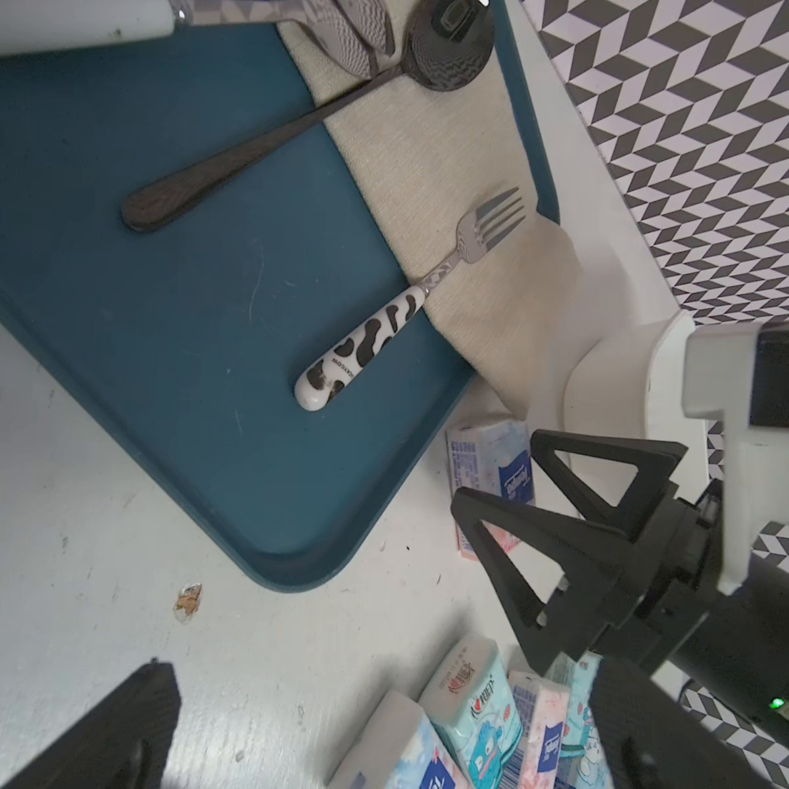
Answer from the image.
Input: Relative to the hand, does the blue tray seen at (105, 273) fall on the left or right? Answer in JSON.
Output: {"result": "left"}
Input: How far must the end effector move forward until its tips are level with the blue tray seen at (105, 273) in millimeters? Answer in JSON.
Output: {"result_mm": 81}
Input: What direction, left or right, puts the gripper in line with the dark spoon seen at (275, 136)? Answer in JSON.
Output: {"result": "left"}
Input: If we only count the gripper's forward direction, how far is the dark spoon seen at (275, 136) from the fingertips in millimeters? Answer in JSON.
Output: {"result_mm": 136}
